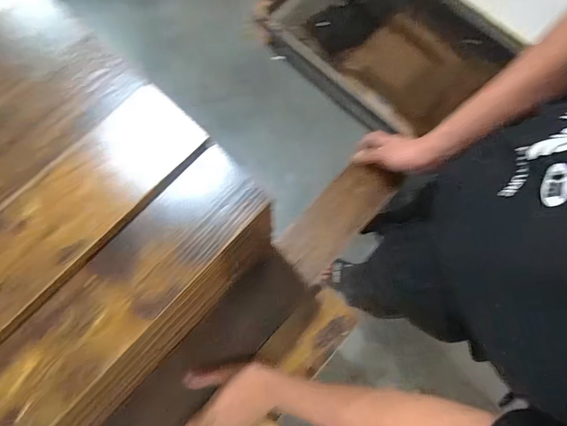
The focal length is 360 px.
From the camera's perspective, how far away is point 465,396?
1.26 metres

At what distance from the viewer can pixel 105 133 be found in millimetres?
405

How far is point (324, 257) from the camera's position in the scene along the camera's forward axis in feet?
2.09

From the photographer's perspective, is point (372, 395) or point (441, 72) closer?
point (372, 395)

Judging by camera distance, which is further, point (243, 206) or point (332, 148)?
point (332, 148)

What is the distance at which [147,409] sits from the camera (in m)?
0.64

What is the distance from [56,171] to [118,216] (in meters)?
0.09

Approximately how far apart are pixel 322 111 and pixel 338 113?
6.9cm

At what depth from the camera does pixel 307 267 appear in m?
0.63

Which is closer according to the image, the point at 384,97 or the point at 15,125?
the point at 15,125

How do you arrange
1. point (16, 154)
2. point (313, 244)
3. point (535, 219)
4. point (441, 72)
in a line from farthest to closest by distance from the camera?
point (441, 72)
point (313, 244)
point (535, 219)
point (16, 154)

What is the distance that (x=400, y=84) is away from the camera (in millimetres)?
1694

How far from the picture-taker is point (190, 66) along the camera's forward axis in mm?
1701

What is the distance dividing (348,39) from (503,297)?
173.8 cm

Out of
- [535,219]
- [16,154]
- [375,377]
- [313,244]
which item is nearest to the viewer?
[16,154]

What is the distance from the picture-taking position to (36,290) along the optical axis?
360 millimetres

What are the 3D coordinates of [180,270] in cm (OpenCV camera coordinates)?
(-11.1, 6.2, 38.3)

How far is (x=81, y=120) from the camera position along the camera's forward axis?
0.40 metres

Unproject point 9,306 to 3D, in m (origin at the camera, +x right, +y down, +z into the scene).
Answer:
(-0.274, 0.094, 0.355)

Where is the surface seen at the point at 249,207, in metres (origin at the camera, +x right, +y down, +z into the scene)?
(-0.038, -0.006, 0.395)

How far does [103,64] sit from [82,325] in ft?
0.96

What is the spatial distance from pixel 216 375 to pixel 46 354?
0.838 feet

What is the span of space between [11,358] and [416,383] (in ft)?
4.38
